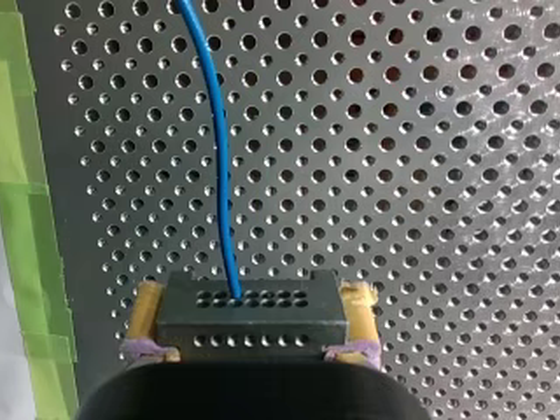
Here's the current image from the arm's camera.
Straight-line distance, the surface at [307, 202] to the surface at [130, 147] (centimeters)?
11.8

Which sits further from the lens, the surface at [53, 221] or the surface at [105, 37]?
surface at [53, 221]

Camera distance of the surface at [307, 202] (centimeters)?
33.7

